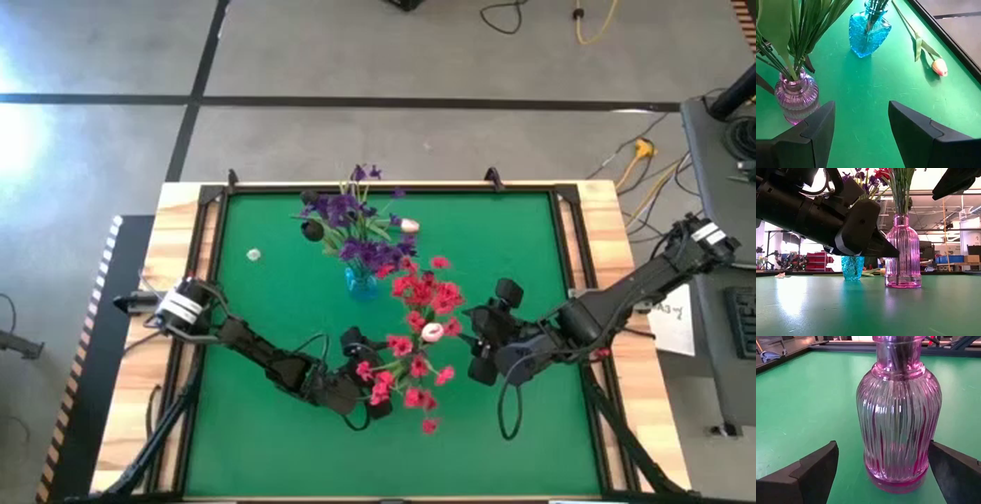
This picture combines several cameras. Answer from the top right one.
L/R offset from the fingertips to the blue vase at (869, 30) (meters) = right 0.026
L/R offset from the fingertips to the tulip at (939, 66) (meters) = right 0.208
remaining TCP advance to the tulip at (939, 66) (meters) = 0.271
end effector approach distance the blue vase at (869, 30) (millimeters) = 226
